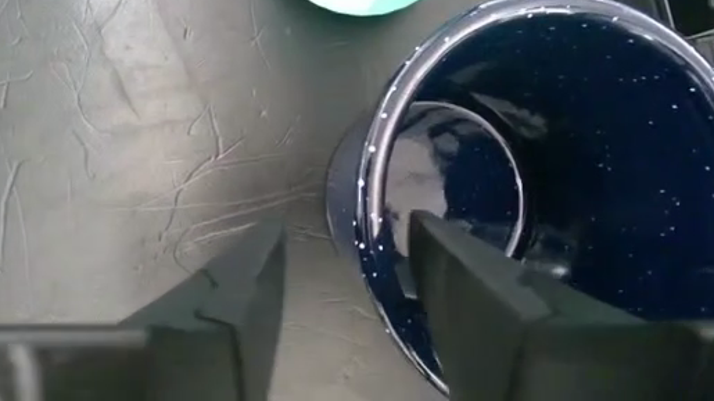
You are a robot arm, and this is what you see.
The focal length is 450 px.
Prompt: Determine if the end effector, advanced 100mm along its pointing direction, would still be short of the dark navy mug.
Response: No

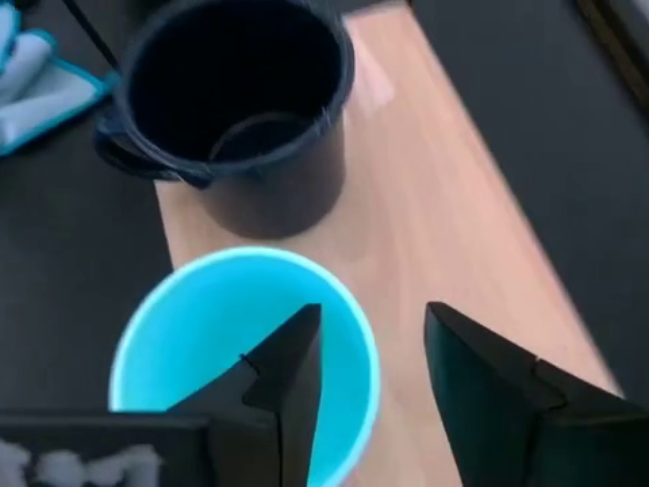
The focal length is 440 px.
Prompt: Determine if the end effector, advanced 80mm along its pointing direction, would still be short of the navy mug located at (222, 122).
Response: Yes

